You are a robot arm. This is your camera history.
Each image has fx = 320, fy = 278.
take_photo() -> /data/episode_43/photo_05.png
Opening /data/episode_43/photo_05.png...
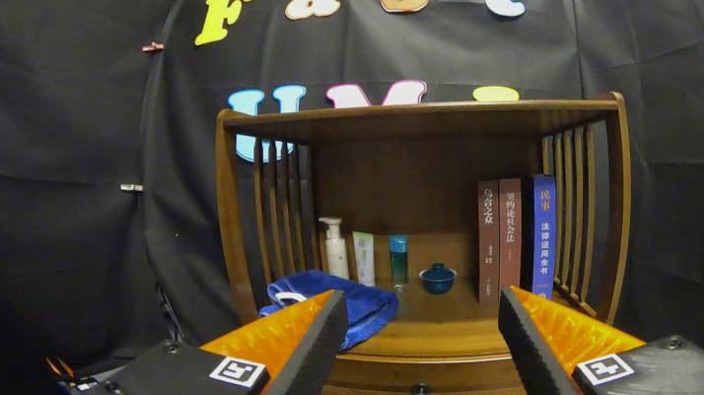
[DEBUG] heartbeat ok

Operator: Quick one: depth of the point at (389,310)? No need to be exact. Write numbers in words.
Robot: Fifty-three centimetres.
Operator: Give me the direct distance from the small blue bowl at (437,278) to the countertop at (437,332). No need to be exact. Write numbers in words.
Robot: Sixteen centimetres.
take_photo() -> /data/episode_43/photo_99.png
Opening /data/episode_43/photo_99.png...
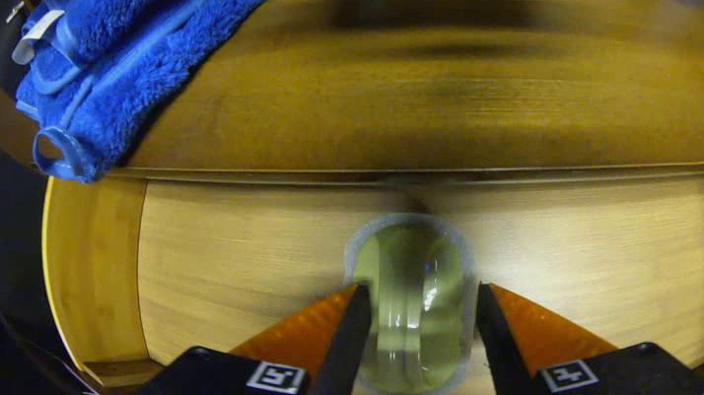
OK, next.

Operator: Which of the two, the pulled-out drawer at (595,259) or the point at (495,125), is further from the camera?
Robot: The pulled-out drawer at (595,259).
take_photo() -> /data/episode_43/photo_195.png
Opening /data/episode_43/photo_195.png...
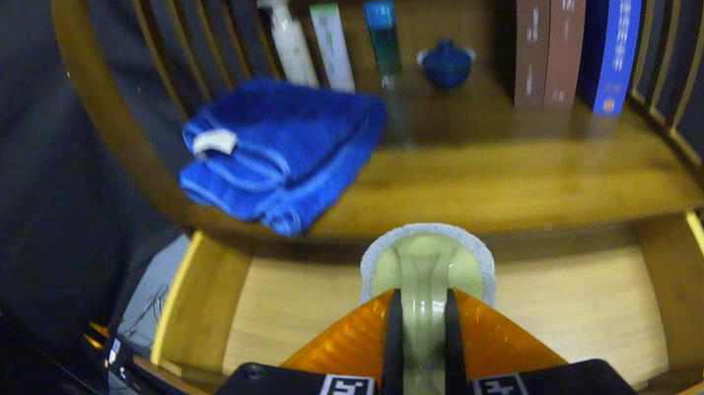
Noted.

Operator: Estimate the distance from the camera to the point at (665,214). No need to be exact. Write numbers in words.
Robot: Eighteen centimetres.
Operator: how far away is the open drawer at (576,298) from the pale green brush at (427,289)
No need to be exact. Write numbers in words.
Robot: Twenty-five centimetres.
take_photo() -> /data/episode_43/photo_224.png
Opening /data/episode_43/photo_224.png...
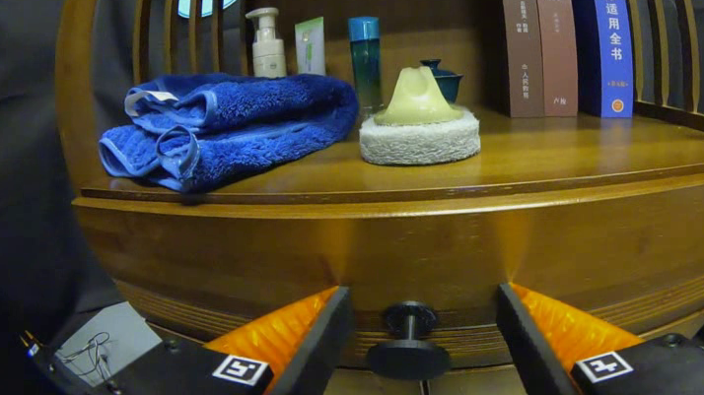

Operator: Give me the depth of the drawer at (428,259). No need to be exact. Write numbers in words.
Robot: Thirteen centimetres.
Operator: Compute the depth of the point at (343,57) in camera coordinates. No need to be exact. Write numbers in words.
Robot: Forty-five centimetres.
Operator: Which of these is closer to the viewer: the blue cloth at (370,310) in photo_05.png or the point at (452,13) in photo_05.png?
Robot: The blue cloth at (370,310) in photo_05.png.
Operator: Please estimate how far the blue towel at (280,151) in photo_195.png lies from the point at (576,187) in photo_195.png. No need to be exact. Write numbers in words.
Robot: Twenty-six centimetres.
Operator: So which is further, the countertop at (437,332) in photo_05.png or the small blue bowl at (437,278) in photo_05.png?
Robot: The small blue bowl.
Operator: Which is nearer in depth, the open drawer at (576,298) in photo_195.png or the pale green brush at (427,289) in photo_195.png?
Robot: The pale green brush.
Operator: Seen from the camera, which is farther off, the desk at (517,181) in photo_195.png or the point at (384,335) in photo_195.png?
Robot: The desk at (517,181) in photo_195.png.
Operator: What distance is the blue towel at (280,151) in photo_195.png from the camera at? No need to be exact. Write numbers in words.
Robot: Twenty-seven centimetres.
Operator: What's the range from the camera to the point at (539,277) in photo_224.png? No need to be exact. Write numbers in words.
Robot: Twelve centimetres.
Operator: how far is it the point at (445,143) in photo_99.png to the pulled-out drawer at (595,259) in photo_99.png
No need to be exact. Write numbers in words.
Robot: Sixteen centimetres.
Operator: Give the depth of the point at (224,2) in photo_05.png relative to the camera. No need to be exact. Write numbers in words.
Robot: One hundred eighteen centimetres.
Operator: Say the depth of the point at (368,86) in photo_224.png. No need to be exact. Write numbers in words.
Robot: Thirty-eight centimetres.
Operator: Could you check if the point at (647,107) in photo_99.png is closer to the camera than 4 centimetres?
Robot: No.
